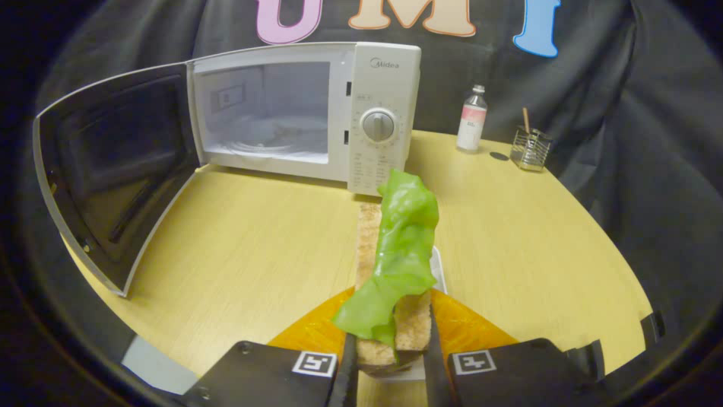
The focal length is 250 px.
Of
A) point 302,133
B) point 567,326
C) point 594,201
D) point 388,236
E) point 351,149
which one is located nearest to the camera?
point 388,236

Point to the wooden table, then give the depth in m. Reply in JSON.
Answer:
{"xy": [243, 251], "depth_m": 0.282}

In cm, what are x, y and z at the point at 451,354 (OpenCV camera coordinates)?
(2.9, 6.1, 6.6)

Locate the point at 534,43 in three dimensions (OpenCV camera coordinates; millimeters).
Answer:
(482, -519, 412)

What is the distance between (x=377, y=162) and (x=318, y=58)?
0.624 ft

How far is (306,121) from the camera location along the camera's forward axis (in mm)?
370

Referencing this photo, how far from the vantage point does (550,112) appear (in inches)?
21.39

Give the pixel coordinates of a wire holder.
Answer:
(531, 151)

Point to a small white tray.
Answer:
(439, 265)

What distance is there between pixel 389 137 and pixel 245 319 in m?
0.31

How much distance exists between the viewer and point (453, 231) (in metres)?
0.33

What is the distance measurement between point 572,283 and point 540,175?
1.272 feet

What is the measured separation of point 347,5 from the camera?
1.539 ft

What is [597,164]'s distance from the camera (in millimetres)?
564

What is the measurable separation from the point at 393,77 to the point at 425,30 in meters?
0.44

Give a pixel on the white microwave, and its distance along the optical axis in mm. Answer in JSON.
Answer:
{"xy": [376, 110], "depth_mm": 293}

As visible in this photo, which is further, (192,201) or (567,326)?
(192,201)

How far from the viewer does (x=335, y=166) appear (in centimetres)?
38.5

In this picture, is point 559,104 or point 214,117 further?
point 559,104

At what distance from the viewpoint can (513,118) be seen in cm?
59.7

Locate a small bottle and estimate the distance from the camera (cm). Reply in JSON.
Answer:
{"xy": [471, 118], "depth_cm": 52.0}

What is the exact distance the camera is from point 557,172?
67.8 centimetres
